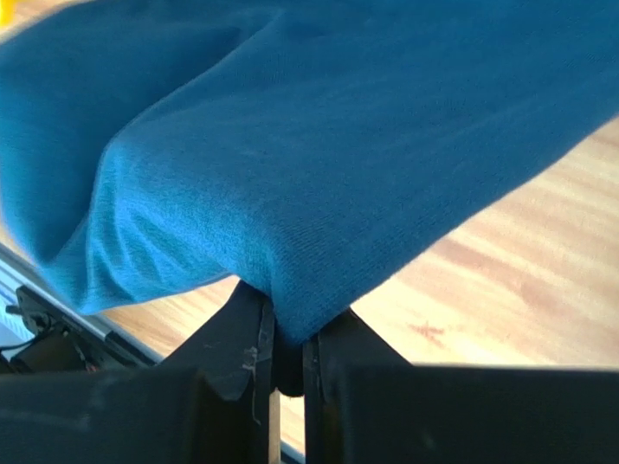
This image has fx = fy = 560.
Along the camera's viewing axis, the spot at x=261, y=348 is 8.7 centimeters out.
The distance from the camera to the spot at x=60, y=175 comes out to 18.2 centimeters.
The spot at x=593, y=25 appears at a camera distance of 18.1 centimeters.
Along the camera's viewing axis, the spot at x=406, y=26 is 21.7 centimeters out.
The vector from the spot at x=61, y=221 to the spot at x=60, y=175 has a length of 1.5 centimeters.
